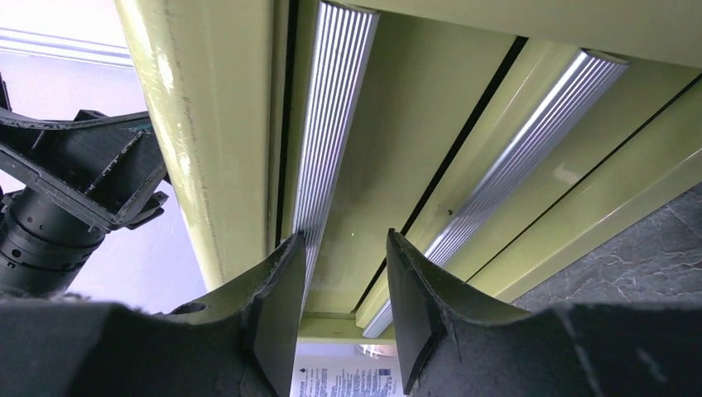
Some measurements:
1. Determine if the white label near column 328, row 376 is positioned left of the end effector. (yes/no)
yes
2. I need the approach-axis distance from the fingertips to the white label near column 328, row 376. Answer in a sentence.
Measured along the approach axis, the fingertips are short of the white label near column 328, row 376 by 0.6 cm.
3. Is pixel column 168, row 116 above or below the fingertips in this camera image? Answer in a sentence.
In the camera image, pixel column 168, row 116 is above the fingertips.
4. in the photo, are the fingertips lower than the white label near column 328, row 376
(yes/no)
No.
